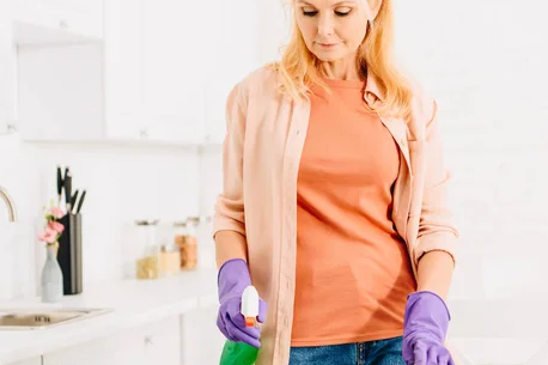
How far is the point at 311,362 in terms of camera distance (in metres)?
1.72

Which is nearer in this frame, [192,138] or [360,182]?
[360,182]

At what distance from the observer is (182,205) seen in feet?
14.3

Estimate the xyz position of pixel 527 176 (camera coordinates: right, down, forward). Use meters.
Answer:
(1.04, -0.02, 4.12)

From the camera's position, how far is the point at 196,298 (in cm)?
326

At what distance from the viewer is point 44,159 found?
11.0 ft

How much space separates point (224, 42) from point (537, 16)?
1.29 meters

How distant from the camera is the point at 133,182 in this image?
3.94 metres

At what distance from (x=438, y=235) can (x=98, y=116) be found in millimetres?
1652

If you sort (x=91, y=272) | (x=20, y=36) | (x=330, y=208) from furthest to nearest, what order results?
(x=91, y=272) > (x=20, y=36) > (x=330, y=208)

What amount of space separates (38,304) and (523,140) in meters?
2.12

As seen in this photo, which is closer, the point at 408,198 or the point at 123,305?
the point at 408,198

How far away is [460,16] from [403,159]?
253 cm

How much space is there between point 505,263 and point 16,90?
1.93 metres

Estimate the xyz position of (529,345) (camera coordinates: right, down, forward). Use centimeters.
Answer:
(103, 66, 408)

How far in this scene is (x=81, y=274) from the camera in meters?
3.32

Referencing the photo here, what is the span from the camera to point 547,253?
4105mm

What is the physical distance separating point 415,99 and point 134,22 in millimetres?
1712

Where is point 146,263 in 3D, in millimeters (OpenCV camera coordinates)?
(-482, 307, 3801)

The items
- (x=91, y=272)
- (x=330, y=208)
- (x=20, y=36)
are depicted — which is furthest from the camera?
(x=91, y=272)

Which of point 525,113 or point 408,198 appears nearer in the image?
point 408,198

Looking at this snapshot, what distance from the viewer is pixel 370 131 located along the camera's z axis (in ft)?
5.84

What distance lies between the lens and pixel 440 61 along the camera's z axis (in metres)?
4.19
